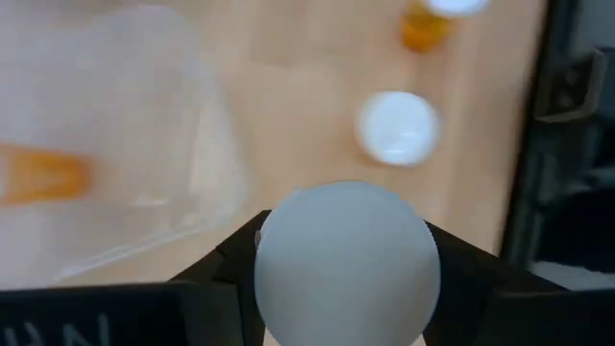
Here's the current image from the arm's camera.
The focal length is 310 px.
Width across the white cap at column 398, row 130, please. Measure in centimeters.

Approx. 4.8 cm.

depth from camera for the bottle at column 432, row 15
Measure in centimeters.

Approx. 20.7 cm.

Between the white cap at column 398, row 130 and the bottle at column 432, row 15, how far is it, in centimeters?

Approx. 8.8 cm.

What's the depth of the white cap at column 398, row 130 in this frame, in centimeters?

Approx. 18.5 cm.

